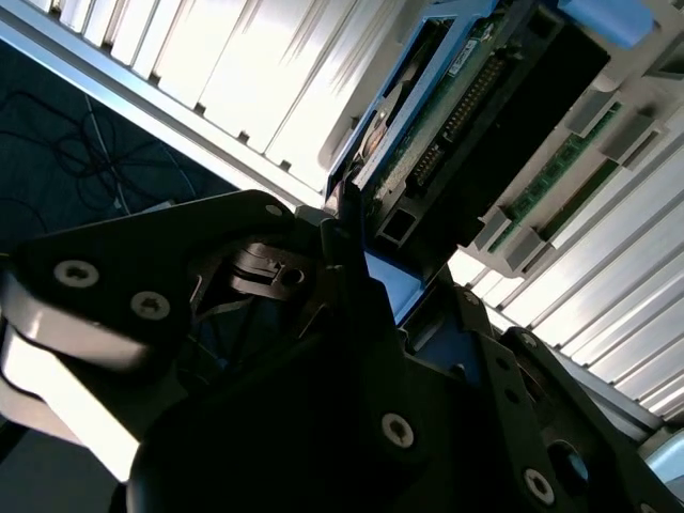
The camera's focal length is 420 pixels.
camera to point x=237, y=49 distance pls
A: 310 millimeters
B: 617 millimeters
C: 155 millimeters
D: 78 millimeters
A: 310 millimeters
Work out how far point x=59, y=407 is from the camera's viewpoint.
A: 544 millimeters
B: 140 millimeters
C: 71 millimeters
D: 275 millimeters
C: 71 millimeters
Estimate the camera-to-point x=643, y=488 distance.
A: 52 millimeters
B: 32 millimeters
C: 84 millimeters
C: 84 millimeters
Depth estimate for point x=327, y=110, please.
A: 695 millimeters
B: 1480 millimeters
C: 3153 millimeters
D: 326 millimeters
D: 326 millimeters
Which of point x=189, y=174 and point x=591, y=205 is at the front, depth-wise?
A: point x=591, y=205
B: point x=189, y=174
A: point x=591, y=205
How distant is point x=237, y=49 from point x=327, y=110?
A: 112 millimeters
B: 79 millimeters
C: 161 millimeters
B: 79 millimeters
